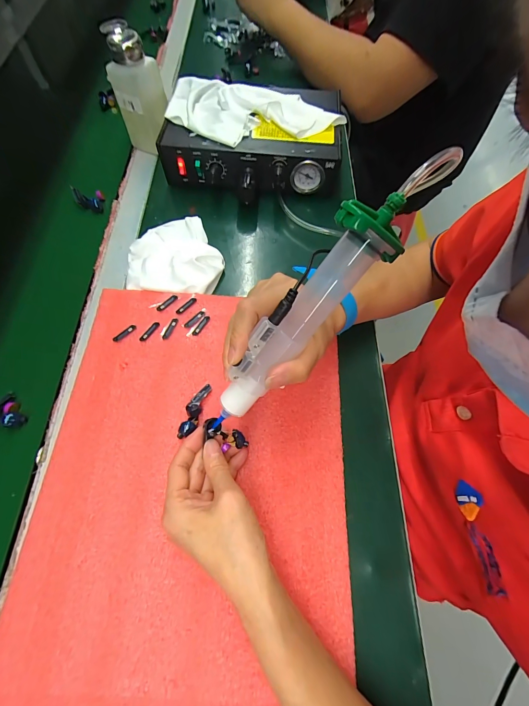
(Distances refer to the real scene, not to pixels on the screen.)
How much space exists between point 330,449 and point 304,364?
118mm

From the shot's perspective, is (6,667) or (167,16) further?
(167,16)

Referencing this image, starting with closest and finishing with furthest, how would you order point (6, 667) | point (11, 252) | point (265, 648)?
point (265, 648) < point (6, 667) < point (11, 252)

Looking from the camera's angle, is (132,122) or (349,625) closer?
(349,625)

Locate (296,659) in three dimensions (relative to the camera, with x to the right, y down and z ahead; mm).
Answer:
(19, 182, 183)

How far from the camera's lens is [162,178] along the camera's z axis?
429mm

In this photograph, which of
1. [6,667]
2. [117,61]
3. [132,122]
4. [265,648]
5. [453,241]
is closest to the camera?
[265,648]

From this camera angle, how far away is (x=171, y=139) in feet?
1.24

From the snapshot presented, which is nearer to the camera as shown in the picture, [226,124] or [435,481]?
[435,481]

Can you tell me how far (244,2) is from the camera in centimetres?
52.9

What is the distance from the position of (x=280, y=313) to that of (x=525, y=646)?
25.1 cm

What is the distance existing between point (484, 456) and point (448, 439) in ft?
0.12

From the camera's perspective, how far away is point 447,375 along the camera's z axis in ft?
0.92

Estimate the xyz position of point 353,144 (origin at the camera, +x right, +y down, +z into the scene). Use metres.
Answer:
(0.183, -0.431, 0.637)

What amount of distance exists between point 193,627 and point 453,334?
32.6 cm

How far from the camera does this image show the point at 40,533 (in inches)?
9.95

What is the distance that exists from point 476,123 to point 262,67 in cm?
50.6

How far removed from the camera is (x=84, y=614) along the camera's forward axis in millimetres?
234

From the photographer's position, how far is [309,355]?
21.6 centimetres

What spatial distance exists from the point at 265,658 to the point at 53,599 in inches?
6.73

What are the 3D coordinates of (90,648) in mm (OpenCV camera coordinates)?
(-128, 216, 225)

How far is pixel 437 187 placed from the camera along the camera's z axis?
0.80 metres

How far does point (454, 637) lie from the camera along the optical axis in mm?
531
